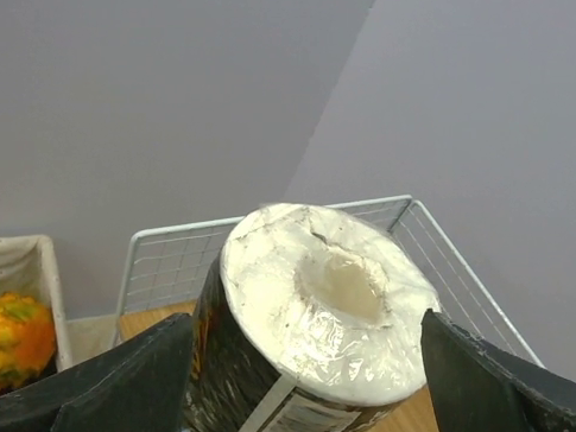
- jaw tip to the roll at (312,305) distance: 27 millimetres
